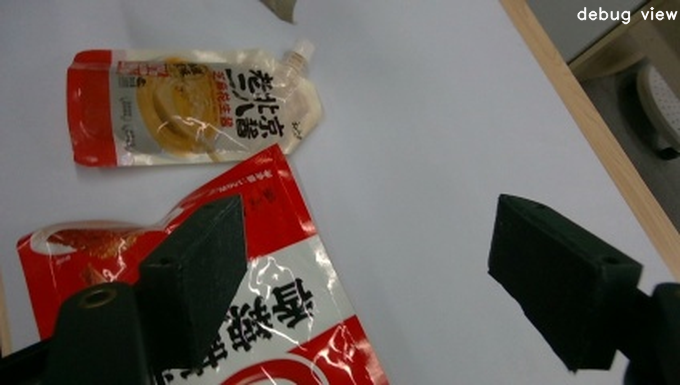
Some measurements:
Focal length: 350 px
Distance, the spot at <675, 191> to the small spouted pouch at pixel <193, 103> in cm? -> 186.9 centimetres.
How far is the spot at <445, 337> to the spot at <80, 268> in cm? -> 22.4 centimetres.
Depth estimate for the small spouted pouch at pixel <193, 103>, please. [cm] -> 22.9 centimetres.
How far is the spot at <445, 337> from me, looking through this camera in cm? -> 24.2 centimetres.
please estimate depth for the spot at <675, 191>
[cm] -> 140.0 centimetres.
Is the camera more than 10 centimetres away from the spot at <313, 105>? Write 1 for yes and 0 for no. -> 1
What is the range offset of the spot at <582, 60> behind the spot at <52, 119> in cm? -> 104.3 centimetres.
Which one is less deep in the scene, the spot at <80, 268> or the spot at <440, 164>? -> The spot at <80, 268>.
